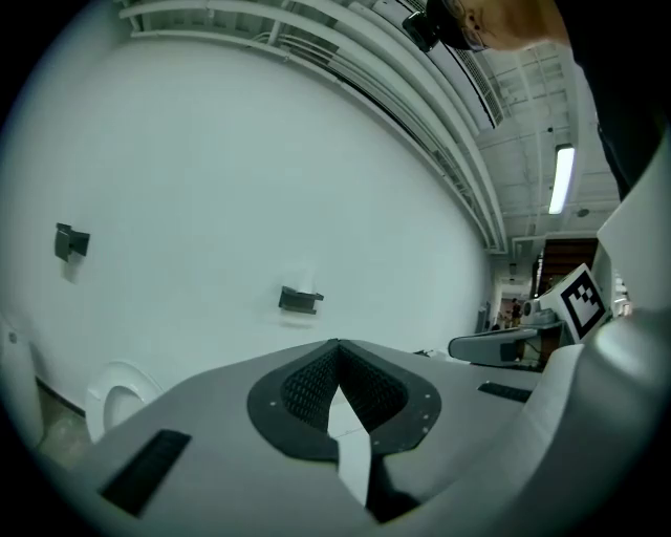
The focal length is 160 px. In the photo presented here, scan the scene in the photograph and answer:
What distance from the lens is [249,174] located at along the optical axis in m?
0.59

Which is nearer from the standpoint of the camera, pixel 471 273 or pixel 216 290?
pixel 216 290

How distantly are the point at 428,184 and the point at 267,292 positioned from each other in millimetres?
1713

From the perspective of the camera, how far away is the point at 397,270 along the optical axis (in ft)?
3.63

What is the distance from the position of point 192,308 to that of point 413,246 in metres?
1.44

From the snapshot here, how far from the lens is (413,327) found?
1264mm

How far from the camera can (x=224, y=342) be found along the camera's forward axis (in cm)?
55.8

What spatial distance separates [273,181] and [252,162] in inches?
5.46

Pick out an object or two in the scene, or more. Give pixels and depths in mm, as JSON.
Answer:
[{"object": "holder", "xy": [301, 301], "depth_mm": 713}]

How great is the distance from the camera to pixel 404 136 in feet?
3.88

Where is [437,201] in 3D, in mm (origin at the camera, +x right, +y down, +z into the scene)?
(1088, -705, 1468)

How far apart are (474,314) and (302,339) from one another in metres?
3.42

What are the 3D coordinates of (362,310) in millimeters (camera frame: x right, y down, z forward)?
(156, 269, 941)

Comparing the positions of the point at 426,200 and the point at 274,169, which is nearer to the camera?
the point at 274,169

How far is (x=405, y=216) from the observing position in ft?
3.76

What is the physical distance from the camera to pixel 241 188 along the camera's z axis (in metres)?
0.58

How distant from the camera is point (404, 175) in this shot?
1.15m

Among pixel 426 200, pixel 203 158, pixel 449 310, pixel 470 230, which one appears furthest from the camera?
pixel 470 230
